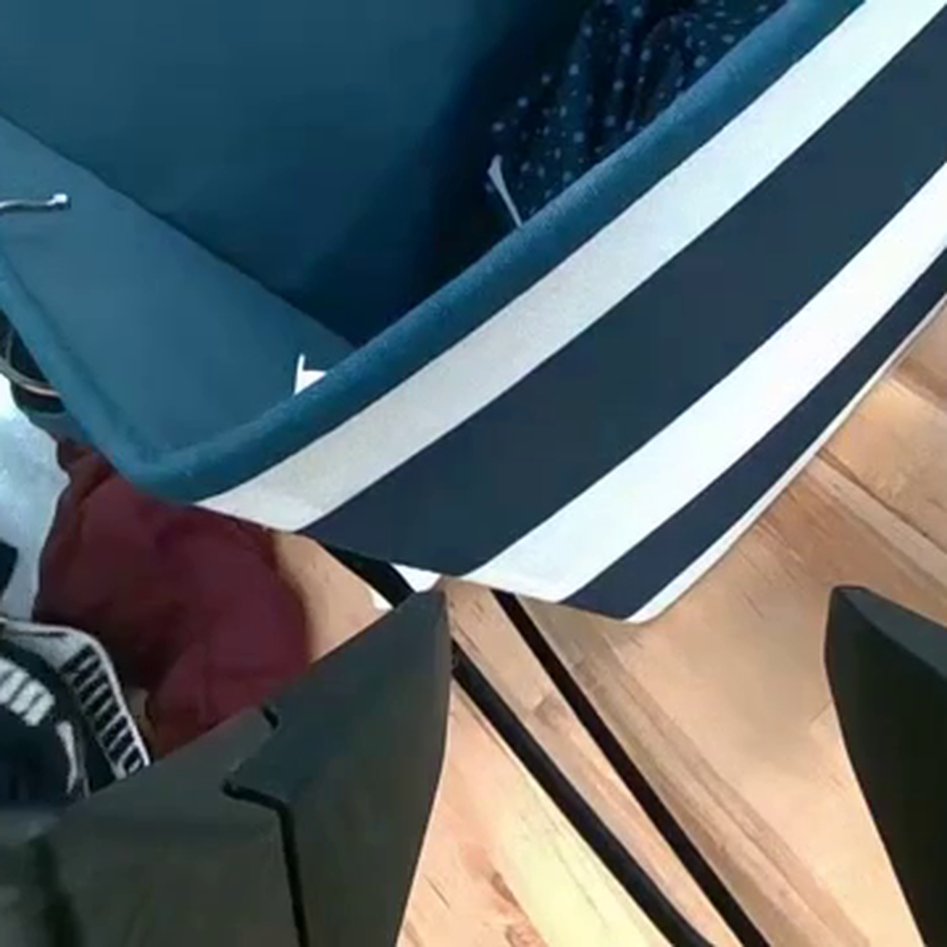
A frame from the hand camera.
- How much more forward travel do the fingers need to be level with the blue bin near (582, 314)? Answer in centimetres.
- 6.2 centimeters
- How much up or down, in end-effector terms, separates the jaws' aim from the blue bin near (582, 314)? Answer in centimetres.
- up: 2.9 centimeters
- side-to-side offset of the blue bin near (582, 314) from fingertips
Answer in centimetres.
- left: 0.9 centimeters
